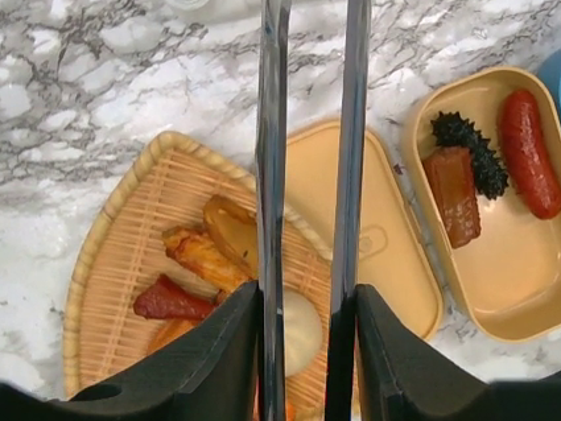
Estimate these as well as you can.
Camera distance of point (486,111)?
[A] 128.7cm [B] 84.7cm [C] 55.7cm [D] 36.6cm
D
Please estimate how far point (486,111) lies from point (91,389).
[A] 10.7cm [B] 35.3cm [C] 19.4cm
B
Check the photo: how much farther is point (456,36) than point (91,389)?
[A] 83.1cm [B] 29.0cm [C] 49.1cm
B
